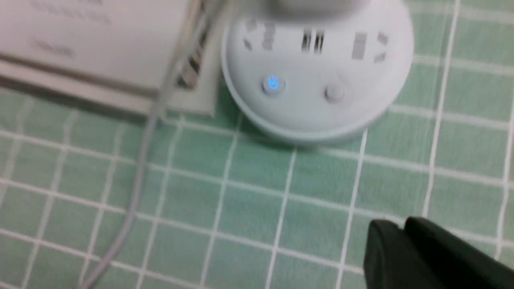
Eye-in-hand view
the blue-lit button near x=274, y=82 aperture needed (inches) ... 0.6
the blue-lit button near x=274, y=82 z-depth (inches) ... 10.0
